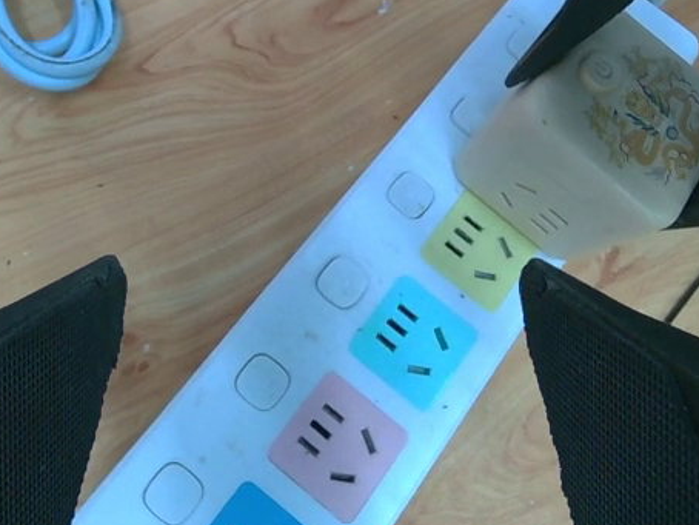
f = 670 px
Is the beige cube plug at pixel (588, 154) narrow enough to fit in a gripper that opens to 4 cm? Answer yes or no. no
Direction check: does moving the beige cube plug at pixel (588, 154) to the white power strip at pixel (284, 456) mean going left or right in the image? left
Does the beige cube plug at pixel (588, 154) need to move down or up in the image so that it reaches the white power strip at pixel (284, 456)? down
